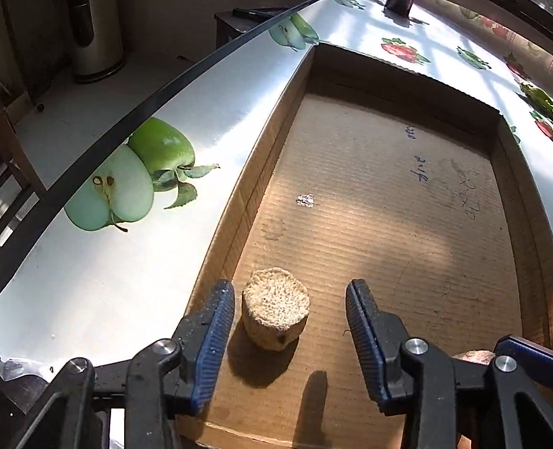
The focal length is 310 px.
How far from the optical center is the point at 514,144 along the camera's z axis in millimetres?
210

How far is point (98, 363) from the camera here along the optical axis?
0.12 metres

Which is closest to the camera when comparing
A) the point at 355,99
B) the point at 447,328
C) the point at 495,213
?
the point at 447,328

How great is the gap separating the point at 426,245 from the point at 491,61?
21.28 inches

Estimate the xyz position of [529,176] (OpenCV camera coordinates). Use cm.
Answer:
(20.2, -3.5, 18.4)

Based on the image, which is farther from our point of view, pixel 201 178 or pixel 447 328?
pixel 201 178

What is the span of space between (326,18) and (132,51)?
5.951 ft

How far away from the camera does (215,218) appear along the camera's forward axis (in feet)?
0.56

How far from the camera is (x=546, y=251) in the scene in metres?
0.15

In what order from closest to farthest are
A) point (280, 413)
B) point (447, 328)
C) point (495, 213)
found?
point (280, 413) < point (447, 328) < point (495, 213)

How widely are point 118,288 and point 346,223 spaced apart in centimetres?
13.0

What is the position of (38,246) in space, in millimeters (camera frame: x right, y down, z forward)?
(-126, 14, 128)

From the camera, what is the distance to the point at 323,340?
14.0cm

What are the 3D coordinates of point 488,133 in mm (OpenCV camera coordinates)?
(214, -89, 249)

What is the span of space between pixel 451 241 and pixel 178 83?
23.3cm

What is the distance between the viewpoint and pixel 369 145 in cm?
22.0

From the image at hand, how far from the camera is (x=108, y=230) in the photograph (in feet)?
0.49

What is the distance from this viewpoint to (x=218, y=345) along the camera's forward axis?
93 millimetres

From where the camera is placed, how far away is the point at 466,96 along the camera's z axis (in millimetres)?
235

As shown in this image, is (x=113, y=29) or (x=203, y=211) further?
(x=113, y=29)

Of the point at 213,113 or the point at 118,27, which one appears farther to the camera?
the point at 118,27

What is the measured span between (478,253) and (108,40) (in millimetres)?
1899
